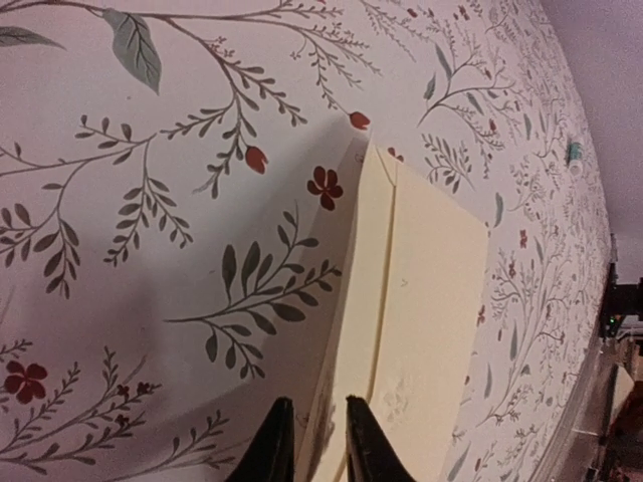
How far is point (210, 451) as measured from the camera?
0.100 m

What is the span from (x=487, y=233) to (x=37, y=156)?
0.237m

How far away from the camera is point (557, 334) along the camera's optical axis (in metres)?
0.296

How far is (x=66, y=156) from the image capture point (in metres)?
0.083

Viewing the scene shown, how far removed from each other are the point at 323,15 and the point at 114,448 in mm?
198

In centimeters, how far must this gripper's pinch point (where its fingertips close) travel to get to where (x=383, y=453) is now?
3.3

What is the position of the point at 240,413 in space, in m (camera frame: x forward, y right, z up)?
(0.108, -0.028, -0.062)

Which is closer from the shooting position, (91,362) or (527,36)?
(91,362)

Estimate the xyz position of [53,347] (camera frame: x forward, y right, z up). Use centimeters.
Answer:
(7.6, -7.8, -3.3)

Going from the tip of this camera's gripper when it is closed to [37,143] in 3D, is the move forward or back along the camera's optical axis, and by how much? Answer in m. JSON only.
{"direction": "back", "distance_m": 0.017}

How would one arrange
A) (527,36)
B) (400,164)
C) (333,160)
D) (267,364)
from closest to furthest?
1. (267,364)
2. (333,160)
3. (400,164)
4. (527,36)

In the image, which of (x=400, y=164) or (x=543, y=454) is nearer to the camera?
(x=400, y=164)

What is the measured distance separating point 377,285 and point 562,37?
764 millimetres

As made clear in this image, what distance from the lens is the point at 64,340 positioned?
7.9 centimetres

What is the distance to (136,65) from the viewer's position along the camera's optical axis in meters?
0.095

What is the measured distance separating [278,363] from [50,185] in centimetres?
9.7

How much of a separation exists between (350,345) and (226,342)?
2.03 inches

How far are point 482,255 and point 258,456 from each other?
0.609 ft

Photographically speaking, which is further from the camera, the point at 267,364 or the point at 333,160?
the point at 333,160

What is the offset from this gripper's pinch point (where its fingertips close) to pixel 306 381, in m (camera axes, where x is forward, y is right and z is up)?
(0.030, -0.005, -0.004)

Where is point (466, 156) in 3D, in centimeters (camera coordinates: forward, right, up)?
(20.1, 9.4, 5.1)

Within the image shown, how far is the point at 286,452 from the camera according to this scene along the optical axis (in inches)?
2.58

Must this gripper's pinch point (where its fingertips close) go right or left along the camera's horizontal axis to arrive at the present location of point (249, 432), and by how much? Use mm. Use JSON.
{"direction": "left", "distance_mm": 25}

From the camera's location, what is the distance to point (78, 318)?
0.082 meters

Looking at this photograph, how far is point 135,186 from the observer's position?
0.095m

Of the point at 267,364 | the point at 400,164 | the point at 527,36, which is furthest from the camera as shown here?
the point at 527,36

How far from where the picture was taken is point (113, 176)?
0.299ft
